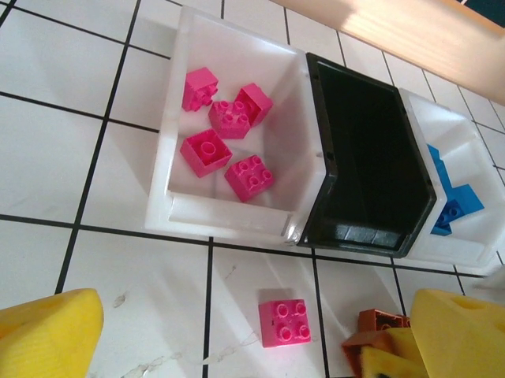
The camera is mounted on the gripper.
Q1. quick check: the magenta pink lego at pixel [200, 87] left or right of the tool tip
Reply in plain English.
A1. That's left.

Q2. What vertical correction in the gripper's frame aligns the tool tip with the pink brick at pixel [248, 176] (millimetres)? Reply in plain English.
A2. It's 39 mm down.

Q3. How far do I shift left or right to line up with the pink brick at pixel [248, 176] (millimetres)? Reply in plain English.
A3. From here, 5 mm left.

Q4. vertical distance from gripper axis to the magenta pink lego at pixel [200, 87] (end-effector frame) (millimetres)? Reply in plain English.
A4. Target offset 31 mm up.

